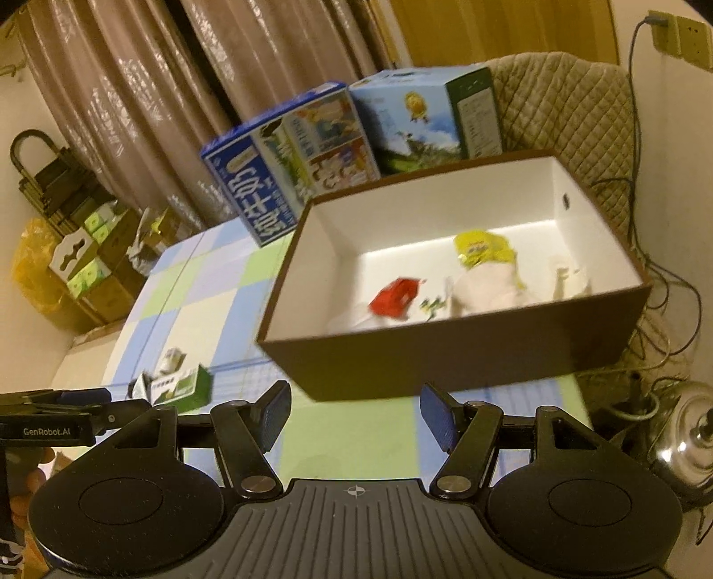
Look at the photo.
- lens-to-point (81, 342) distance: 135.0 cm.
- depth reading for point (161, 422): 7.4 cm.
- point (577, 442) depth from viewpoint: 6.8 cm.
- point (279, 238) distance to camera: 64.1 cm.
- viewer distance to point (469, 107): 41.9 cm.
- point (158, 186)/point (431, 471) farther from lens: Point (158, 186).
